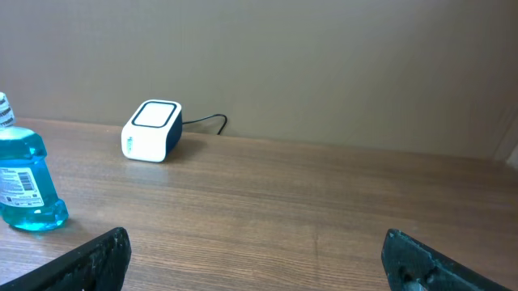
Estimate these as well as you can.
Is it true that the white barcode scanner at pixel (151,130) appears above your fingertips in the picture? Yes.
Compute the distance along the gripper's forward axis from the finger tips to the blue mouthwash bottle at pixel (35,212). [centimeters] Something like 18.4 cm.
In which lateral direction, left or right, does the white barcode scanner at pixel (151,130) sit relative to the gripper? For the white barcode scanner at pixel (151,130), it's left.
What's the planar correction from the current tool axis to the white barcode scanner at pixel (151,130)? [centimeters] To center the white barcode scanner at pixel (151,130) on the tool axis, the gripper moves 20.0 cm to the left and 10.9 cm down.
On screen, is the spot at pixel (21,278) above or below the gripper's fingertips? The spot at pixel (21,278) appears below the gripper's fingertips in the image.
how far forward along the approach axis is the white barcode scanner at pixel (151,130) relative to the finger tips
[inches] The white barcode scanner at pixel (151,130) is 15.2 in ahead.
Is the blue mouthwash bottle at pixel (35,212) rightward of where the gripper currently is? no
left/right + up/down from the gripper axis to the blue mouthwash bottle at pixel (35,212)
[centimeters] To center the blue mouthwash bottle at pixel (35,212) on the tool axis, the gripper moves 27.5 cm to the left and 14.0 cm down.
